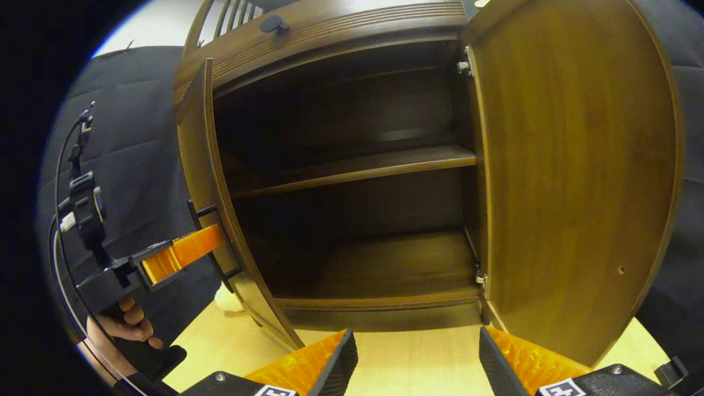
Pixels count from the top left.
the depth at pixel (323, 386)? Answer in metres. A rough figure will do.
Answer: ~0.08 metres
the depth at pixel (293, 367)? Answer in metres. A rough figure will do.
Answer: ~0.09 metres
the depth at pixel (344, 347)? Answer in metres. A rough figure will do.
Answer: ~0.12 metres
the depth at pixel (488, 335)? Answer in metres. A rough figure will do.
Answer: ~0.11 metres
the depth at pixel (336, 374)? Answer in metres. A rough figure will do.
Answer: ~0.10 metres
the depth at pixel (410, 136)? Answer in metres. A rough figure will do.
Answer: ~0.65 metres
